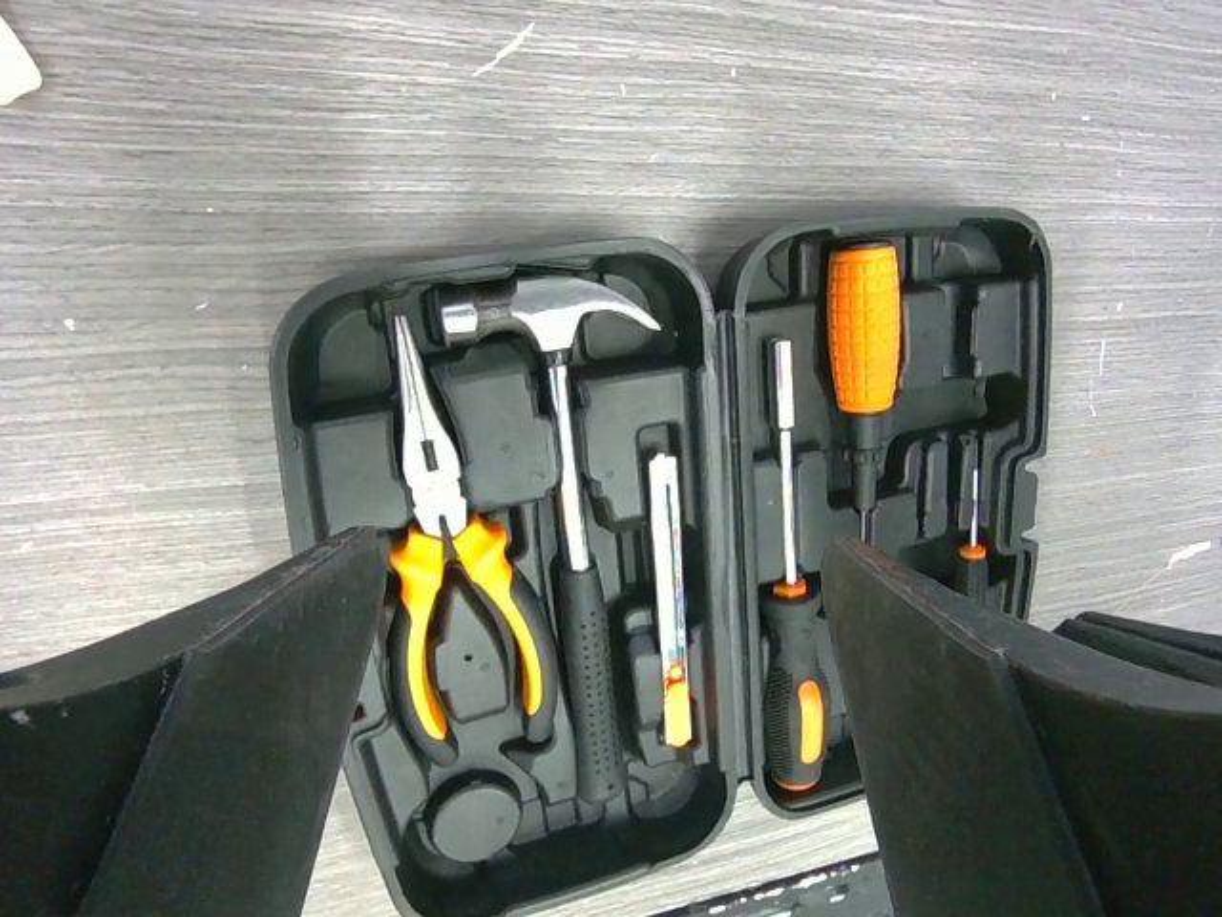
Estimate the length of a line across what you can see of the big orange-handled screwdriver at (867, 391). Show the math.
True span ≈ 2.2 cm
Edge pixels: (835, 391), (894, 391)
Span in pixels = 894 - 835 = 59 px
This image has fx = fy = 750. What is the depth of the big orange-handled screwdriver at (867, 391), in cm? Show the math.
Depth = focal length · true span / span in pixels = 750 · 2.2 / 59 = 28.0 cm
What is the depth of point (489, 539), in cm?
25.4
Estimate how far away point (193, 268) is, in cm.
22.9
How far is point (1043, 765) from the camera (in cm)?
7.4
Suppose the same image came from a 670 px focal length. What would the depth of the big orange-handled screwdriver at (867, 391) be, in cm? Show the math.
Depth = focal length · true span / span in pixels = 670 · 2.2 / 59 = 25.0 cm
